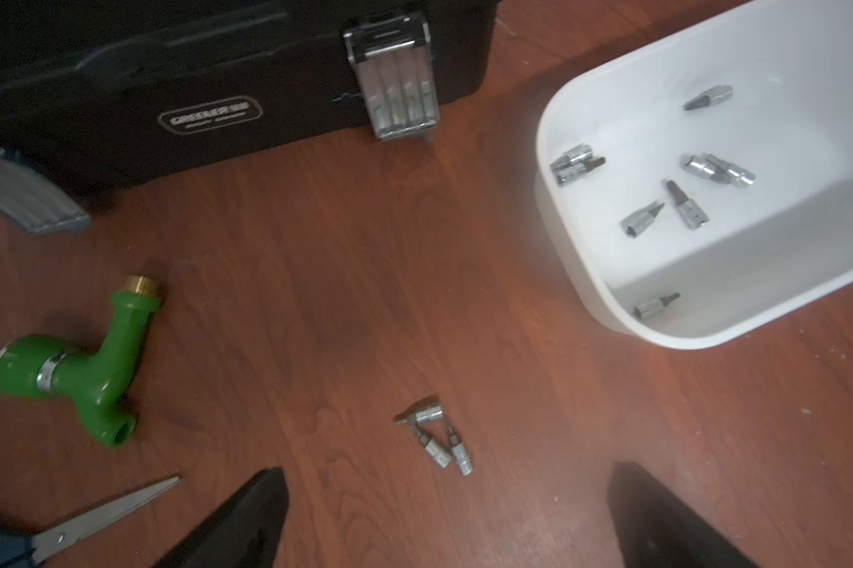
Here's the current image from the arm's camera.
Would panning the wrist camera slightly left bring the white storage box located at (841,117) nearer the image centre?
No
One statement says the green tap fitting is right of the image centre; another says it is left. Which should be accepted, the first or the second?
The second
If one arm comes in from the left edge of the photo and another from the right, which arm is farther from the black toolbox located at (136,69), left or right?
Right
